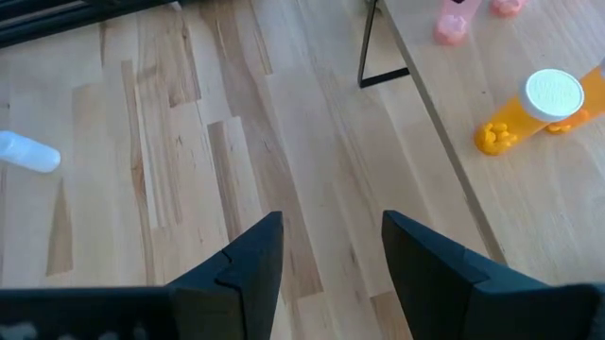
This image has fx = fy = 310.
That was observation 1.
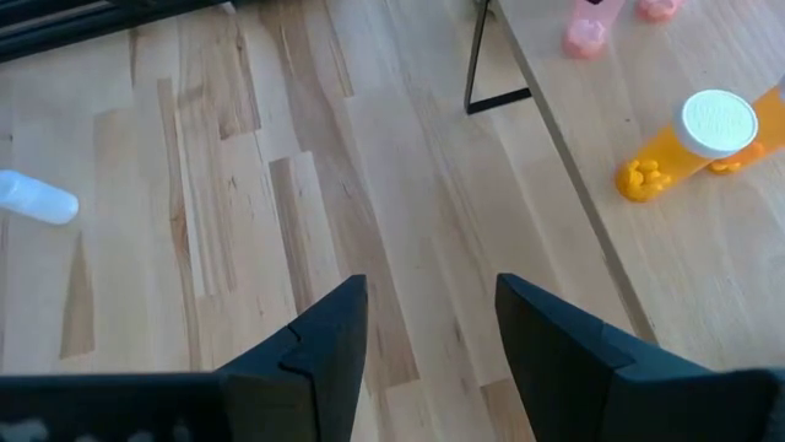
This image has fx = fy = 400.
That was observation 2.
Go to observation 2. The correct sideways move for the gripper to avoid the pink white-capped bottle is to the left.
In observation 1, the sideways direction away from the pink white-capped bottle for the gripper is left.
